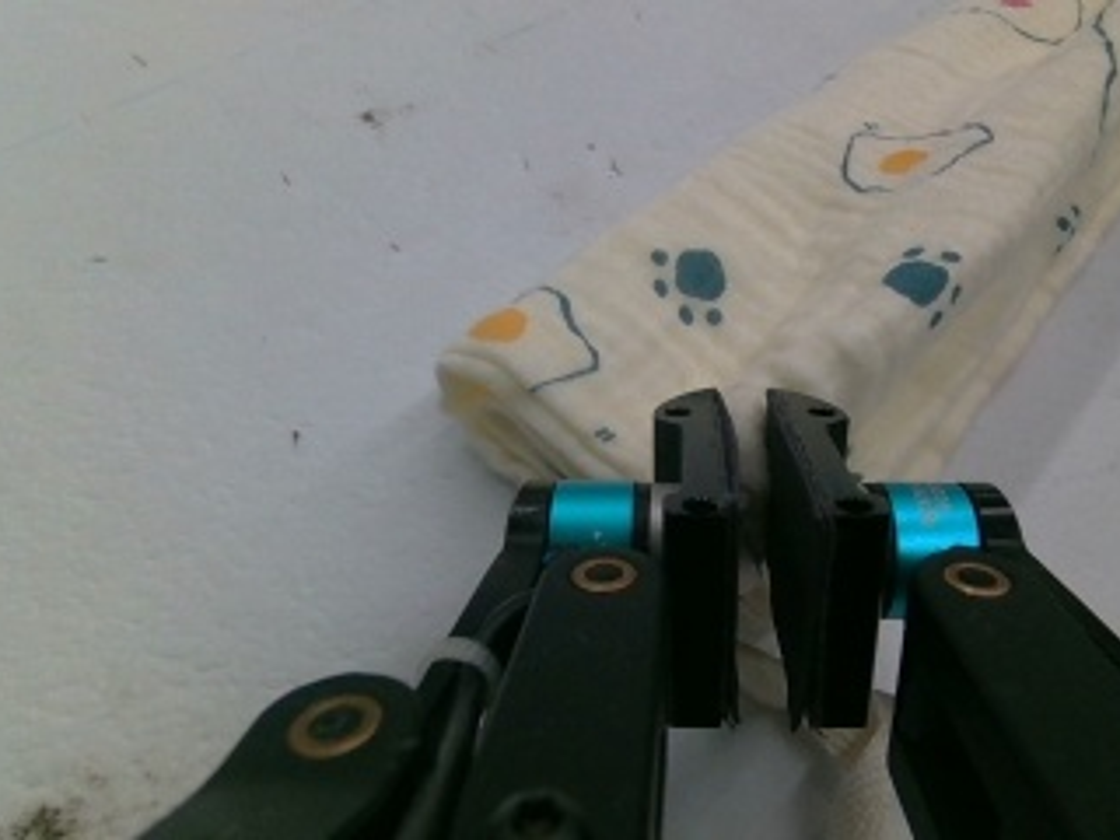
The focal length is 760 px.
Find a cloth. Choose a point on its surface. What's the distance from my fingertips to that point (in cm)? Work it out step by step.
Where the fingertips would meet: pixel (733, 470), depth: about 11.4 cm
Cloth: pixel (845, 271), depth: about 13.4 cm
Forward = object depth - fingertip depth = 13.4 - 11.4 = 2.0 cm
Right of the fingertips: about 2.1 cm
Down from the fingertips: about -3.4 cm
Distance = sqrt(forward^2 + right^2 + down^2) = sqrt(2.0^2 + 2.1^2 + (-3.4)^2) = 4.5 cm
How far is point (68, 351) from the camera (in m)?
0.13
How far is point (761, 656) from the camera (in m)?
0.10
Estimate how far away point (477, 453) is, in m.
0.13
